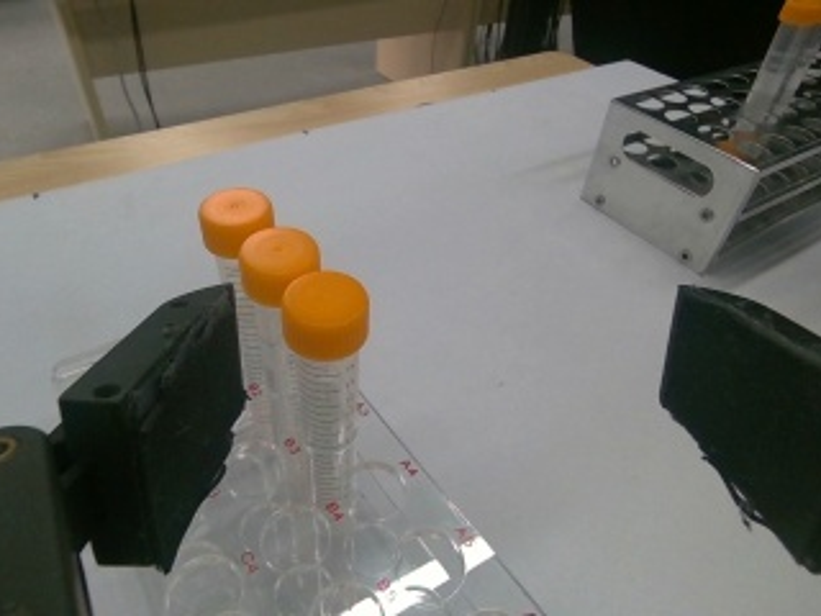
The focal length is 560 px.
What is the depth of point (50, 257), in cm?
32.3
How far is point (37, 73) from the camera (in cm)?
219.5
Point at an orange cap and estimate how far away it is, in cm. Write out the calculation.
Location: (324, 301)
Endpoints: (325, 273), (325, 360)
Span in pixels = 360 − 273 = 87 px
Real span ≈ 2.1 cm
Distance = focal length × real span / span in pixels = 560 × 2.1 / 87 = 13.5 cm
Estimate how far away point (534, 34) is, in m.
1.472
